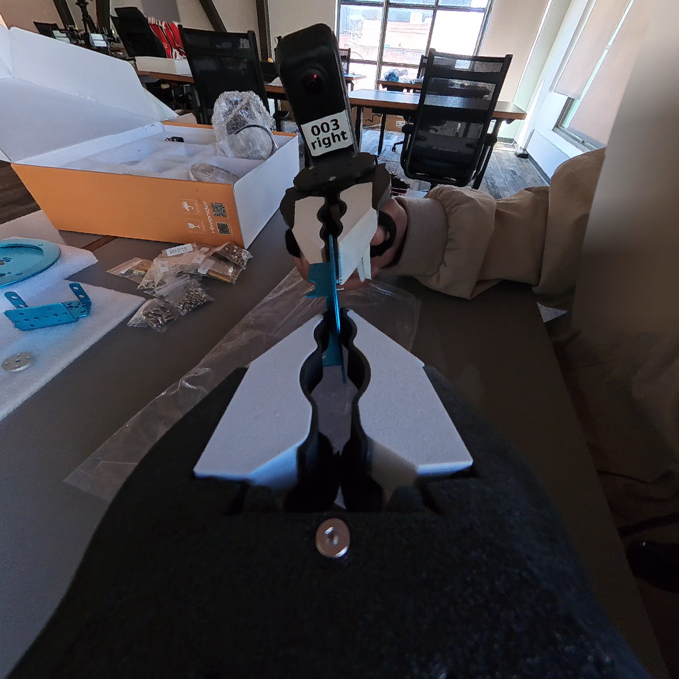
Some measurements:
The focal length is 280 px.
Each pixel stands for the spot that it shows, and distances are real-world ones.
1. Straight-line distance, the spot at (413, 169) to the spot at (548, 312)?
About 2034 mm
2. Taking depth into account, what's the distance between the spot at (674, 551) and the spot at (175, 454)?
About 303 mm
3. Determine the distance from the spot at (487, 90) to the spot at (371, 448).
About 2330 mm
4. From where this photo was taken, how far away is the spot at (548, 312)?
About 395 mm
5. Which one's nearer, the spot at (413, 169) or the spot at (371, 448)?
The spot at (371, 448)
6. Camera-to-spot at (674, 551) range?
About 185 mm
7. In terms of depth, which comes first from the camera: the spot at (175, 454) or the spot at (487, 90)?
The spot at (175, 454)
